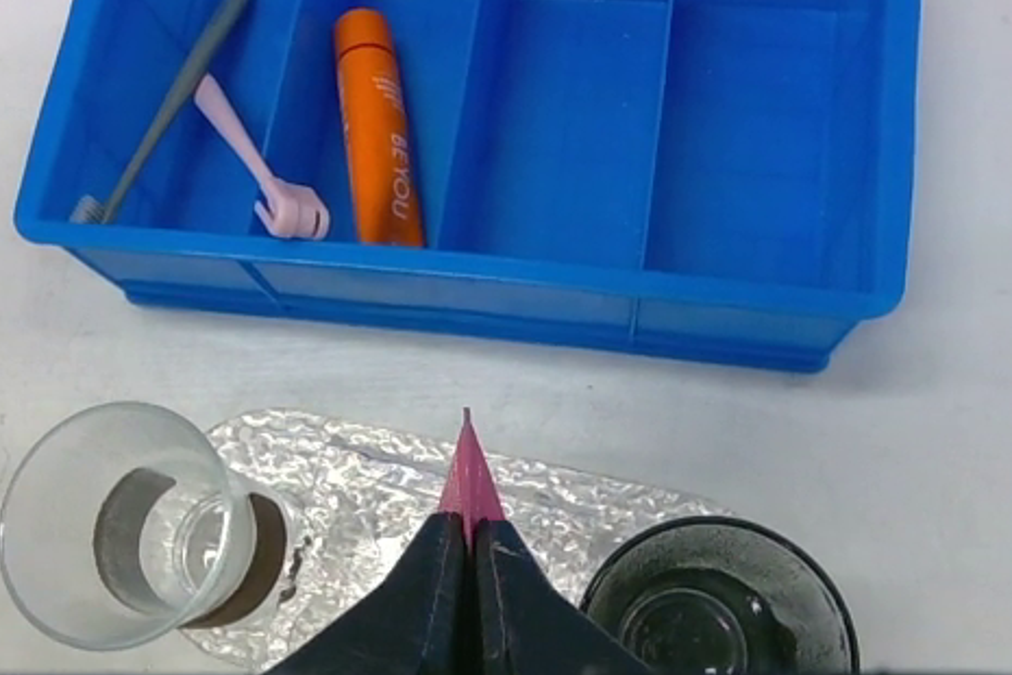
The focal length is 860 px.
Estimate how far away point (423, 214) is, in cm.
41.3
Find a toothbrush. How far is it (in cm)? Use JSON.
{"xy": [292, 210], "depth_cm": 31.8}
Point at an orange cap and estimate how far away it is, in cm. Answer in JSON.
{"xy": [364, 25], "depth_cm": 40.8}
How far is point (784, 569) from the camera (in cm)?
26.3
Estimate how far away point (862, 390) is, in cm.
37.4
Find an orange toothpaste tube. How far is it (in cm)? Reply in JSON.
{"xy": [368, 75], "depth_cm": 40.0}
